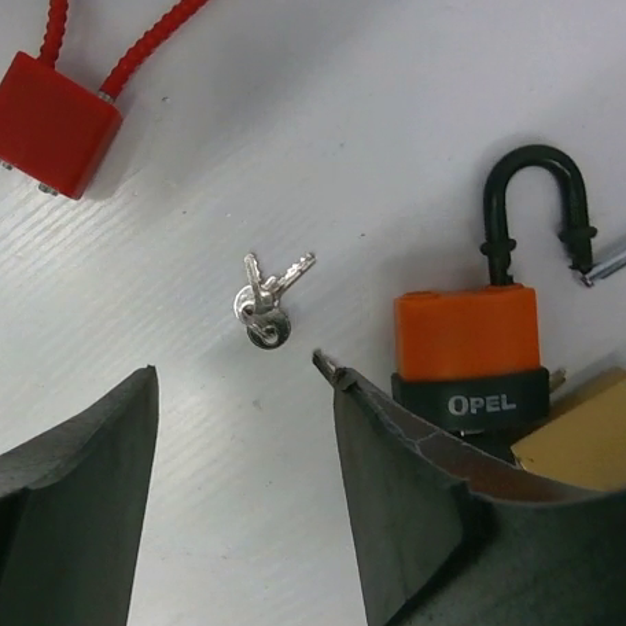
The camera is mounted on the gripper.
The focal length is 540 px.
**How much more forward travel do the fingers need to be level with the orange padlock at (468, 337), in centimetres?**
1.5 centimetres ahead.

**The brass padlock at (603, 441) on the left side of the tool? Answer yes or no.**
No.

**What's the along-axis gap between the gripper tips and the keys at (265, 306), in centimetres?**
Something like 3.6 centimetres.

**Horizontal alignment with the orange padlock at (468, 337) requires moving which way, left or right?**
It's right for the orange padlock at (468, 337).

